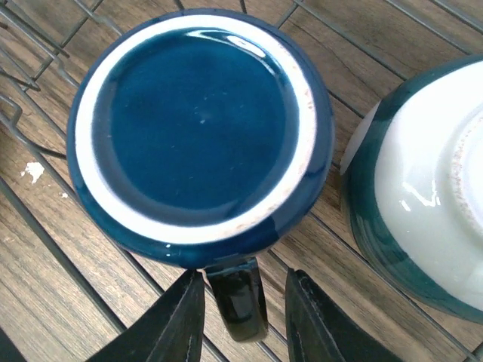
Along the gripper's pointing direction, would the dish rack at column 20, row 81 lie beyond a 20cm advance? No
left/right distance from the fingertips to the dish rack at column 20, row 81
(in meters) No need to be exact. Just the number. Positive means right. -0.17
